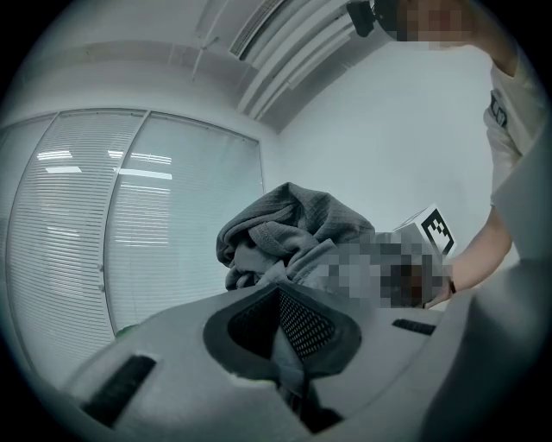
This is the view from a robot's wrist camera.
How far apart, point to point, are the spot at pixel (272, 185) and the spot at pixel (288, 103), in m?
1.24
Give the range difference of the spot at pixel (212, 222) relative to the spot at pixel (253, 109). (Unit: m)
-0.40
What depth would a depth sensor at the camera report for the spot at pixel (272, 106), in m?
1.45
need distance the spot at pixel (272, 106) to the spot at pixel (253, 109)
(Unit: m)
0.41
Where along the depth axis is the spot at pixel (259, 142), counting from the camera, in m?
1.29
